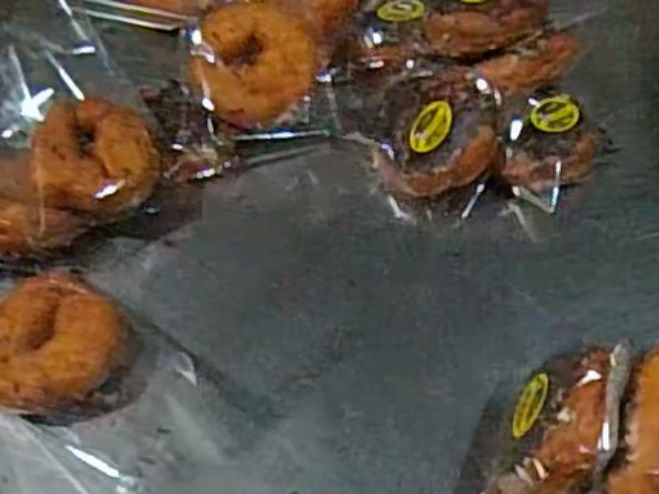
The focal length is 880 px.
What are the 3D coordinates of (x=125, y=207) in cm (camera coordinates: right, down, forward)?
(-14.3, -2.8, 63.7)

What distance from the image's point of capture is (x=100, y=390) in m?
0.558

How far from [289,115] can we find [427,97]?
0.342 ft

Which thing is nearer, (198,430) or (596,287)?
(198,430)

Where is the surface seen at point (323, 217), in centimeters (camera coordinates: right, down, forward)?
(-0.4, -2.2, 65.3)

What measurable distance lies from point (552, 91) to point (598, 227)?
0.110m

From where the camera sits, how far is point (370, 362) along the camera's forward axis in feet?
1.880

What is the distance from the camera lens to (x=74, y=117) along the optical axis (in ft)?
2.106

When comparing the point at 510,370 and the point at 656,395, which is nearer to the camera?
the point at 656,395

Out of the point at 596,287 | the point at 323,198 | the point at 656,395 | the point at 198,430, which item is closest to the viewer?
the point at 656,395

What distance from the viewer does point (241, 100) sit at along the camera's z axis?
0.660 meters

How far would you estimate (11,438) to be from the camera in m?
0.556

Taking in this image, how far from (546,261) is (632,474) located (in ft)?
0.675

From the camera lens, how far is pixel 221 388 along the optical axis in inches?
22.27

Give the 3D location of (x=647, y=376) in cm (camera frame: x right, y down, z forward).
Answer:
(16.7, 6.8, 45.5)

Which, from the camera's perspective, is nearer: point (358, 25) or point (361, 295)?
point (361, 295)

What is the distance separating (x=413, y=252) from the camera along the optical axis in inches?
24.45

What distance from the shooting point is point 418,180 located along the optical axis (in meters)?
0.643

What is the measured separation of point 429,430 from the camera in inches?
21.24

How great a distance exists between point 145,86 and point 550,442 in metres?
0.423

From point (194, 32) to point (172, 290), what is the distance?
211 millimetres

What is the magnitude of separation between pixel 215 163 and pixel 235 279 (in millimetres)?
102

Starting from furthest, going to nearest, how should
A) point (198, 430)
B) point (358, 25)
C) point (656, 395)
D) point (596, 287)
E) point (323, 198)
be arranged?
point (358, 25), point (323, 198), point (596, 287), point (198, 430), point (656, 395)
